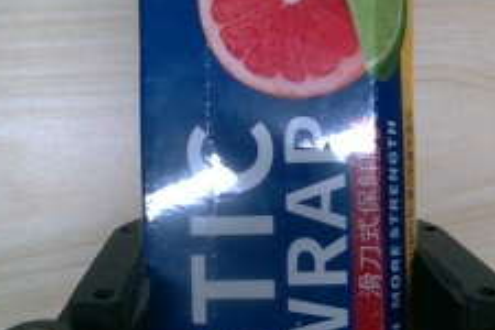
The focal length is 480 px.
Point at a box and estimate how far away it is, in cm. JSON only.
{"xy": [278, 91], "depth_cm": 7.4}
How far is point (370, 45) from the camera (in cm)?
7.5
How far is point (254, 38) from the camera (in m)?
0.07
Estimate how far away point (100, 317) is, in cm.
6.7
